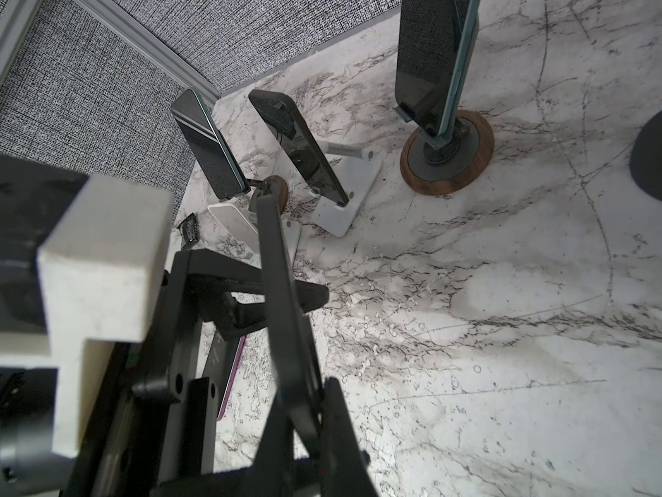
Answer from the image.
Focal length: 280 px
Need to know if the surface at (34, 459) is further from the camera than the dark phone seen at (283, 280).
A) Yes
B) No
A
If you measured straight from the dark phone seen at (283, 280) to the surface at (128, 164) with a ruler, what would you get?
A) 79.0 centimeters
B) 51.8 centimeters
A
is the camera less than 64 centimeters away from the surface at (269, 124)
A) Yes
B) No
A
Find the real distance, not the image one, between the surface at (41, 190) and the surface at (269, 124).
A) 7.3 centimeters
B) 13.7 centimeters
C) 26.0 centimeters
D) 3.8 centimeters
C
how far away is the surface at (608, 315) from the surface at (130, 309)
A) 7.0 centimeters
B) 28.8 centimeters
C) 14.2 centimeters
B
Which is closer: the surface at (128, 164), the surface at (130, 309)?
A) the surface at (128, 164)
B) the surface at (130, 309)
B
